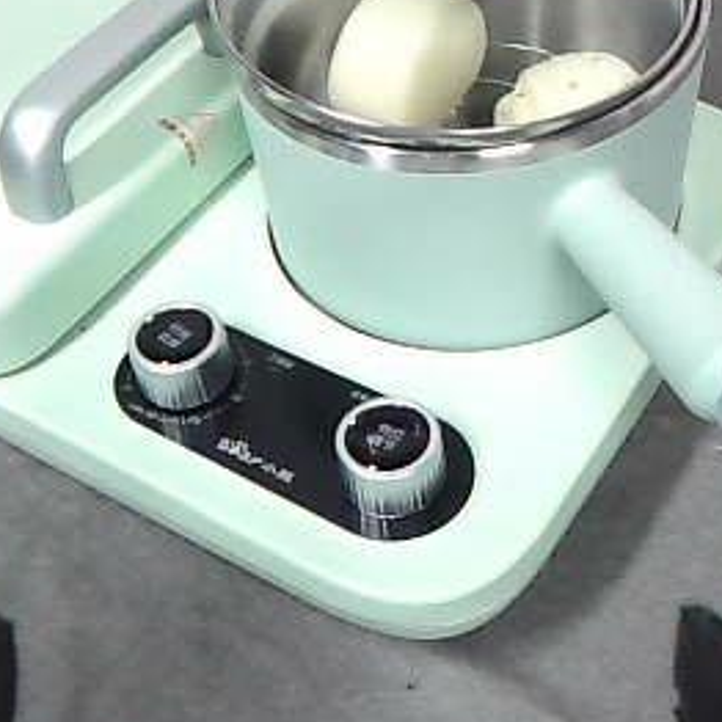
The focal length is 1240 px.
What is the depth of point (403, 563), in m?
0.370
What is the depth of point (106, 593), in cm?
43.8
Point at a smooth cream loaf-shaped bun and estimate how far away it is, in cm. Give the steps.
Location: (411, 42)
Edges: (339, 37), (478, 72)
Size in the image = sqrt((478 - 339)**2 + (72 - 37)**2) = 143 px
Actual size ~ 5.2 cm
Depth = focal length * actual size / size in the image = 1240 * 5.2 / 143 = 45.1 cm
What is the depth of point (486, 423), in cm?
40.0
